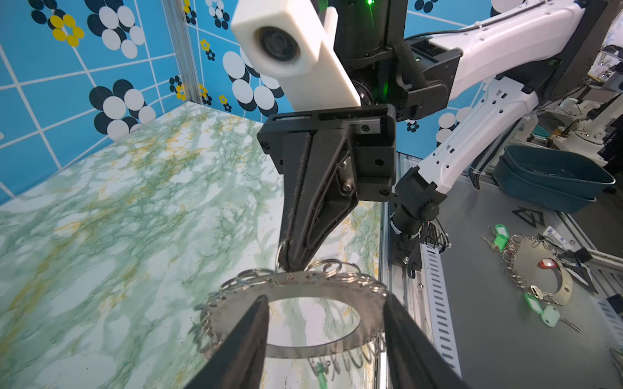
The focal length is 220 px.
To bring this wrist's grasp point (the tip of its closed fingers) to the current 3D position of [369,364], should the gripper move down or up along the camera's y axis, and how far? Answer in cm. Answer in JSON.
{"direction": "down", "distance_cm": 20.9}

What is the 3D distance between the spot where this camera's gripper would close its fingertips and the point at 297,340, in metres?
0.301

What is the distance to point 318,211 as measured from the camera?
0.139 meters

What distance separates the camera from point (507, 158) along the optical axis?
0.695m

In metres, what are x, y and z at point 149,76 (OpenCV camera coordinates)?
(-0.516, -0.284, 0.634)

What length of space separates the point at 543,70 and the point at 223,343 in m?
0.456

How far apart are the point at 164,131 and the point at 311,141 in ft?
2.185

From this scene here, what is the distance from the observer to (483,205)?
25.19 inches

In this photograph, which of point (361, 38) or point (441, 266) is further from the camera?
point (441, 266)

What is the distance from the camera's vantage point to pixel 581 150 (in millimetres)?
929

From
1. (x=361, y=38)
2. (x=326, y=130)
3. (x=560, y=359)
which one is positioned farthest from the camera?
(x=560, y=359)

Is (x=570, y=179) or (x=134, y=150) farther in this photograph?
(x=570, y=179)

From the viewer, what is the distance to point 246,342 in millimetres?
69

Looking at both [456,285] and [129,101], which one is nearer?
[456,285]

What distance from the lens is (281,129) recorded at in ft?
0.502

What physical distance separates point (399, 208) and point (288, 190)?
40.9 cm

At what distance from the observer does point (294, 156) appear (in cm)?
13.9

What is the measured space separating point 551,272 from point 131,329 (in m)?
0.822

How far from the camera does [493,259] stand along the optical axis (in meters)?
0.506

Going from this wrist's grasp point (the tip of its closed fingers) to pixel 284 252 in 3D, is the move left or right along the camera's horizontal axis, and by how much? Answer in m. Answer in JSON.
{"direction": "left", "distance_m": 0.021}

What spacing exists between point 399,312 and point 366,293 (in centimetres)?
2.6

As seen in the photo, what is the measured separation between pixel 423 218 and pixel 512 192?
46.7cm

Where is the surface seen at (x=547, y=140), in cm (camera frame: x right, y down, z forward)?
(106.1, -17.5, 103.5)

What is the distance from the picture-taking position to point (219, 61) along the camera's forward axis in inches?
28.30

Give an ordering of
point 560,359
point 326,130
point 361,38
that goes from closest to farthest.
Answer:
point 326,130, point 361,38, point 560,359

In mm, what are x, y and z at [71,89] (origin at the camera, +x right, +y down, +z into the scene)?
(-557, -186, 477)

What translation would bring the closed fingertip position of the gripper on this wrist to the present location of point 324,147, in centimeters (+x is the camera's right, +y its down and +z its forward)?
(0.1, -7.0, 4.0)
